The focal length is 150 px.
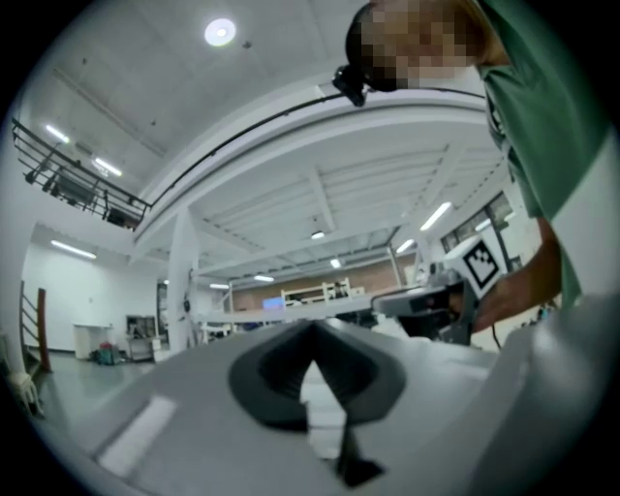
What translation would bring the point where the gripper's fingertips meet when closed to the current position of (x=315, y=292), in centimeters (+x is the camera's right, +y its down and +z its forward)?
(15.4, 182.9, 592.3)

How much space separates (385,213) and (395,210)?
239 mm

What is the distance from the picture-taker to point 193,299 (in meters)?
1.167

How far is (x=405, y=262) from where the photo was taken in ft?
17.353

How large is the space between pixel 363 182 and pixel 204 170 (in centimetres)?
204.4

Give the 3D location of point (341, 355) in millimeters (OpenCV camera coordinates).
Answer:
(18, 63, 74)

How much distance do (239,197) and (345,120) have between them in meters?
1.598

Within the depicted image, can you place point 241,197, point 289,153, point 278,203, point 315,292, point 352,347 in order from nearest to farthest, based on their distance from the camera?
point 352,347 < point 289,153 < point 241,197 < point 278,203 < point 315,292

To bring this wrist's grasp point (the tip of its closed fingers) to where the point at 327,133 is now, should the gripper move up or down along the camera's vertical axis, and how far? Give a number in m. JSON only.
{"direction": "up", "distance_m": 1.014}

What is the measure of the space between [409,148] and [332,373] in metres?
2.231

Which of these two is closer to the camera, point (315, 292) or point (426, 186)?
point (426, 186)

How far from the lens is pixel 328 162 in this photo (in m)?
1.562

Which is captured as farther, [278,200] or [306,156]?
[278,200]

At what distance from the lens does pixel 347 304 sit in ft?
2.497

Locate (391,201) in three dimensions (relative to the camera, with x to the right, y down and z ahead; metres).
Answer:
(1.481, -0.866, 2.425)

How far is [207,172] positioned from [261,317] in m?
1.628

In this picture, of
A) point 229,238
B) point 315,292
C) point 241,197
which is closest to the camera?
point 241,197

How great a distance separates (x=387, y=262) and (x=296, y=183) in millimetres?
5173

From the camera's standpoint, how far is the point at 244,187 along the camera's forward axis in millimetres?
1365

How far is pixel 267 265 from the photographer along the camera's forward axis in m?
1.396

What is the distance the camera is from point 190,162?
286.9 cm

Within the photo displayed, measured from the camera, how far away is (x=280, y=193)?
1.937 m

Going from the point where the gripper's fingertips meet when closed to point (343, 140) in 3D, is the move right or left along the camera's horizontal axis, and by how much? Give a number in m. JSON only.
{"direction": "right", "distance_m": 0.260}

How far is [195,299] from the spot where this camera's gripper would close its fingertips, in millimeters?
1668

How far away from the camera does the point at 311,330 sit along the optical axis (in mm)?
103

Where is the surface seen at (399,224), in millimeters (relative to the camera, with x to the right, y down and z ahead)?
(537, -144, 806)

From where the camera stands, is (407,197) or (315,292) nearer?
(407,197)
